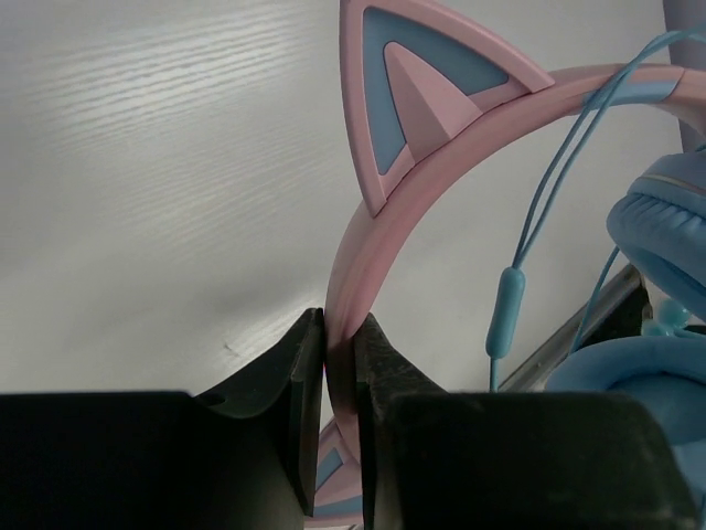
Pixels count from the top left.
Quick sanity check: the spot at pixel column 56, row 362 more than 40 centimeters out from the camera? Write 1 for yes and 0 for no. 0
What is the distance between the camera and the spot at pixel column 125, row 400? 3.4 centimeters
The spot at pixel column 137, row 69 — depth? 24.6 centimeters
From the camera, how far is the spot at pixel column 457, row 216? 38.7 centimeters
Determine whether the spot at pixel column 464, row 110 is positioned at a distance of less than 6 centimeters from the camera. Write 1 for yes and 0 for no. 0
